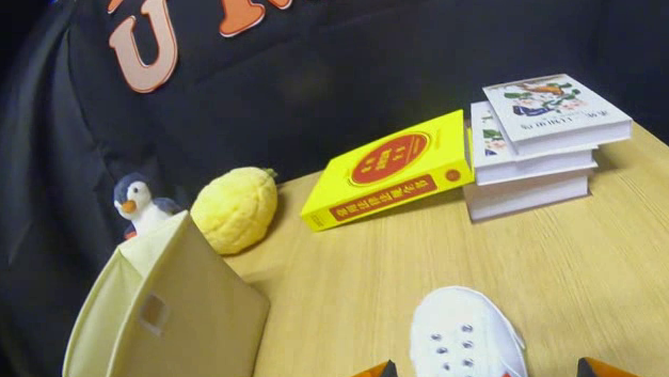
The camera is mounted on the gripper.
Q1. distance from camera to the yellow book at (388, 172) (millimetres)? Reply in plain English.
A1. 467 millimeters, roughly.

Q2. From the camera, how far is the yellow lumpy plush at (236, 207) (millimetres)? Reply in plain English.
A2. Depth: 543 millimeters.

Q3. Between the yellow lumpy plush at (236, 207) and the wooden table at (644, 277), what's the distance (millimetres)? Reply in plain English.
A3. roughly 545 millimeters

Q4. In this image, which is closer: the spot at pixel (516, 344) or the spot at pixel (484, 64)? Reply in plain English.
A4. The spot at pixel (516, 344) is nearer.

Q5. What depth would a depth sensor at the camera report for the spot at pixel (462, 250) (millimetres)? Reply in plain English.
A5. Close to 360 millimeters.

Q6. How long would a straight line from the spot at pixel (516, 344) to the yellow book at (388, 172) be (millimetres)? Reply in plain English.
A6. About 311 millimeters.

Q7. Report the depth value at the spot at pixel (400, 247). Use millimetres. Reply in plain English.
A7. About 413 millimeters.

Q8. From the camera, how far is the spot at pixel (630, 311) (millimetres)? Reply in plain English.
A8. The spot at pixel (630, 311) sits about 192 millimeters away.

